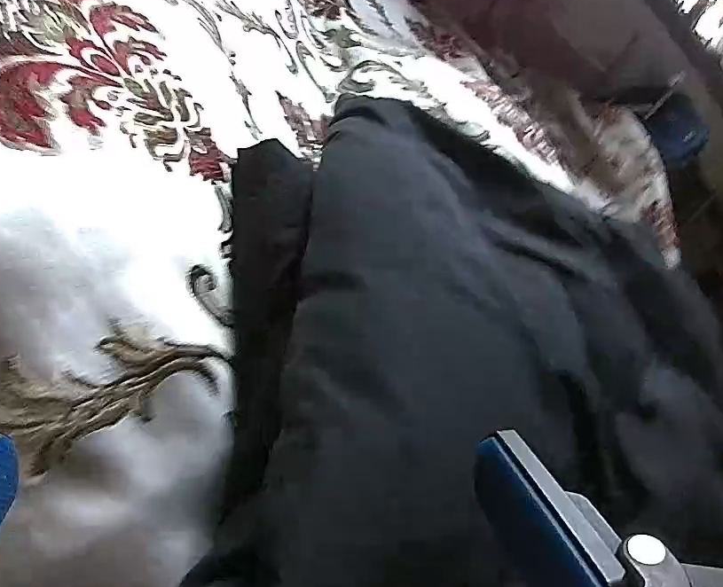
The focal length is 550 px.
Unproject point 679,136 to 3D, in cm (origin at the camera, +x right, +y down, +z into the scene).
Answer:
(89.4, -40.9, 128.2)

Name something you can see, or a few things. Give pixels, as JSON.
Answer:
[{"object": "large black padded garment", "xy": [452, 371]}]

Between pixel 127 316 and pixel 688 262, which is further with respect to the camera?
pixel 688 262

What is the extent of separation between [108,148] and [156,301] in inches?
2.47

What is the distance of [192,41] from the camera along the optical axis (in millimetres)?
294

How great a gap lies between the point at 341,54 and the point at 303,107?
192mm

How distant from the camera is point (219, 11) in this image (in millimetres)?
370

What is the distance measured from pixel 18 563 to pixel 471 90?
633 mm

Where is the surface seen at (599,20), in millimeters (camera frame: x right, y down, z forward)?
(689, -720, 1273)

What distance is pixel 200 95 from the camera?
0.863ft

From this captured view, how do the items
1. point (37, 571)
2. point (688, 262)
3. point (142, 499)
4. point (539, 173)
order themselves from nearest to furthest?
point (37, 571), point (142, 499), point (539, 173), point (688, 262)

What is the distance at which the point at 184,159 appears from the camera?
219 millimetres

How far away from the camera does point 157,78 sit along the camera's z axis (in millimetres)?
235

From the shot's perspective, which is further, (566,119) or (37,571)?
(566,119)

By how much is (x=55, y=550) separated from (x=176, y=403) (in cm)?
6.0

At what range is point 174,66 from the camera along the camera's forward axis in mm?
255

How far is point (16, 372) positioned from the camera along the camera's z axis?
0.414 feet

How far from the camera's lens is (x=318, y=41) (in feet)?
1.879
